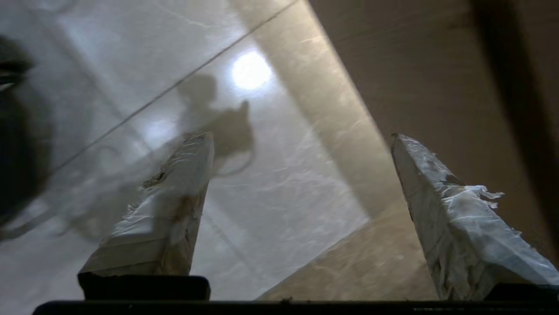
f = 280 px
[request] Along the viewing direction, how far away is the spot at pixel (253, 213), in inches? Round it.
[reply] It's roughly 27 in from the lens.
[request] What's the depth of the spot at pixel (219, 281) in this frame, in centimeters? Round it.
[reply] The depth is 73 cm.
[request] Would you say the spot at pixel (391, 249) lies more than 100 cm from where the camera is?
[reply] no
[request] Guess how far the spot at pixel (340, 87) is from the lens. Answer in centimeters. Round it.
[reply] Depth: 65 cm.
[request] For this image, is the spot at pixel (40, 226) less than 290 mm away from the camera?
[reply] no
